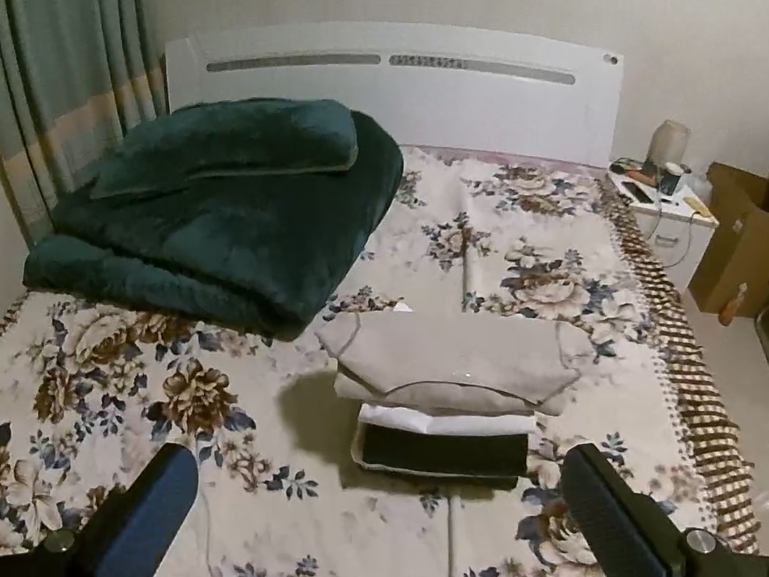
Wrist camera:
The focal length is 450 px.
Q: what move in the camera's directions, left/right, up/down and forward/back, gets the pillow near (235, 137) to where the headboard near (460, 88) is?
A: Right by 62.3 centimeters, up by 37.4 centimeters and forward by 43.5 centimeters
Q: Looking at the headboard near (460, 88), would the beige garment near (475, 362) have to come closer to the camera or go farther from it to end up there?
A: Farther
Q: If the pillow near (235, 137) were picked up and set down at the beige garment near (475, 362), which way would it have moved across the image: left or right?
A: Right
